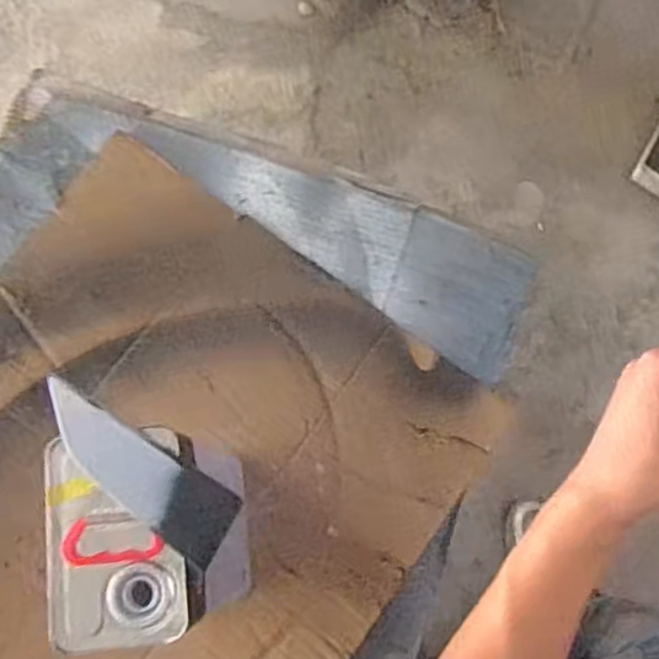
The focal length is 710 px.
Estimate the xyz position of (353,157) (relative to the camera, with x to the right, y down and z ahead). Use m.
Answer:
(0.066, -0.389, 1.630)

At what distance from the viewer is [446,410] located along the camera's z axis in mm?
833

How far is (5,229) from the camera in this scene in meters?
0.933

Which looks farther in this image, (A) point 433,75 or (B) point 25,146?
(A) point 433,75

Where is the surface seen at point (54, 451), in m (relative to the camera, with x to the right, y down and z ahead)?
(-0.220, 0.102, 0.601)

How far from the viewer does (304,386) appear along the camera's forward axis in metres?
0.863

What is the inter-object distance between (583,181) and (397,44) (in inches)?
21.61

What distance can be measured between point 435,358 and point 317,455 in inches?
7.22

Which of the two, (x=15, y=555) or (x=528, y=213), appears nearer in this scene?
(x=15, y=555)

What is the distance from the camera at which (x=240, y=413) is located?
0.864m

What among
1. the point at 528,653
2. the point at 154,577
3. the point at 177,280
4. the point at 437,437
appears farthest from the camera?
the point at 177,280

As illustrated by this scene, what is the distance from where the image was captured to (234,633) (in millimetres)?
793

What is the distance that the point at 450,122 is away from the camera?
1.641 metres

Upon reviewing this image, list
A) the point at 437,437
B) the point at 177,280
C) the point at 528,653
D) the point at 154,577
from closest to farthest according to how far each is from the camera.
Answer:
the point at 528,653 → the point at 154,577 → the point at 437,437 → the point at 177,280

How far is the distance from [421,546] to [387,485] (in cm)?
8.0

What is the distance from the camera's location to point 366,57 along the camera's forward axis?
167.8cm

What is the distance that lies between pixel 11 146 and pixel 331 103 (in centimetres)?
85.1

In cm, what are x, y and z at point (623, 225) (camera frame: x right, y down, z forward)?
(65.8, -22.7, 150.9)

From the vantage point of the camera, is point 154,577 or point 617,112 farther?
point 617,112

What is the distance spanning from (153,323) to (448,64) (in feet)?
3.614

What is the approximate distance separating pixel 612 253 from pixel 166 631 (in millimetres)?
1270

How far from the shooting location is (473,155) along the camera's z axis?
1.623m

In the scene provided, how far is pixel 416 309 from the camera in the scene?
86.8 centimetres
